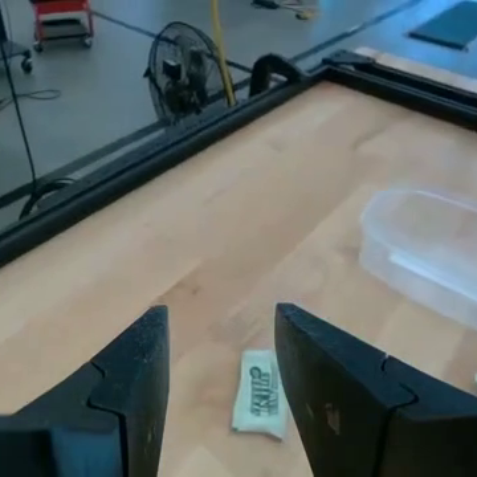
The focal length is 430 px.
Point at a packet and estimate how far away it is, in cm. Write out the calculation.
Pixel: (257, 392)
Edge pixels: (257, 433), (270, 349)
Size in pixels = √((270 − 257)² + (433 − 349)²) = 85 px
Real size ≈ 5.6 cm
Distance from the camera = focal length × real size ÷ size in pixels = 430 × 5.6 ÷ 85 = 28.3 cm
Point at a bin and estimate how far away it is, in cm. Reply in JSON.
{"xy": [469, 259], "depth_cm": 36.6}
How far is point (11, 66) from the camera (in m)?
2.671
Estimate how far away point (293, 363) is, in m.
0.092
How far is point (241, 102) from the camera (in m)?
0.534
